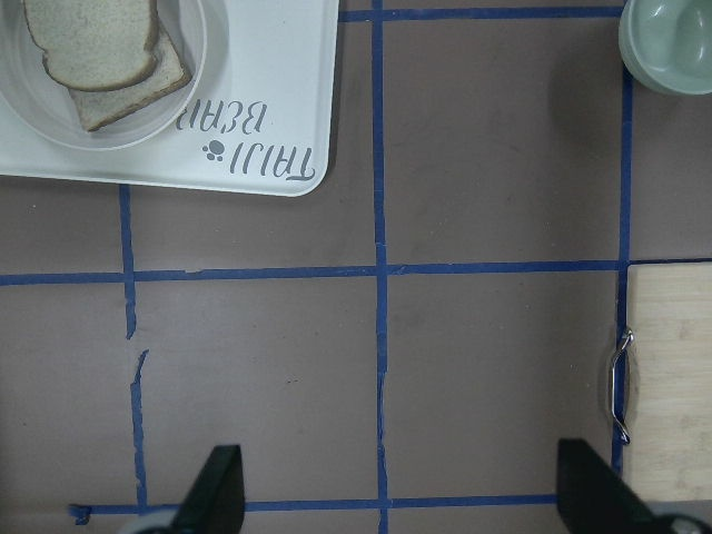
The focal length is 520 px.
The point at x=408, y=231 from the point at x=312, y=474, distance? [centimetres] About 26.3cm.
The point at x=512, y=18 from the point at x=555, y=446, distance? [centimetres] About 41.9cm.
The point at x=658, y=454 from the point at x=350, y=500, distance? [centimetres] About 31.0cm.
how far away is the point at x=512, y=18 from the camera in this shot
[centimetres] 48.1cm.
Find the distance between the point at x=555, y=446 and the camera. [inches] I'd say 20.6in.
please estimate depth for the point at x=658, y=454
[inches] Around 20.2in.
